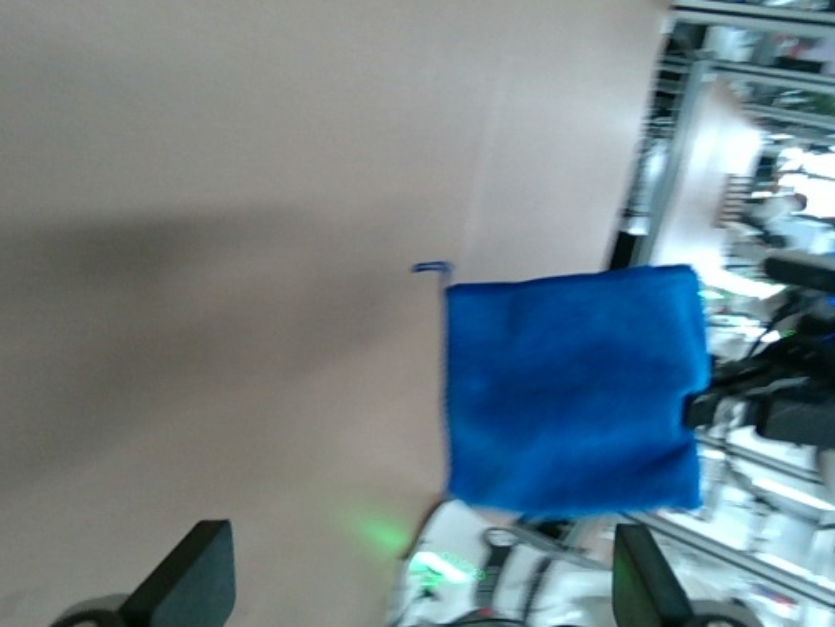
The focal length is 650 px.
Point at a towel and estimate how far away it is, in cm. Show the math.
Location: (575, 369)
Opposite edges: (445, 399), (703, 388)
Size in the image = sqrt((703 - 445)^2 + (399 - 388)^2) = 258 px
Actual size: about 16.4 cm
Distance = focal length * actual size / size in the image = 650 * 16.4 / 258 = 41.3 cm
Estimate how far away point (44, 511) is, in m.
0.43
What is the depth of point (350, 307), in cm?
67.4
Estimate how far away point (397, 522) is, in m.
0.94
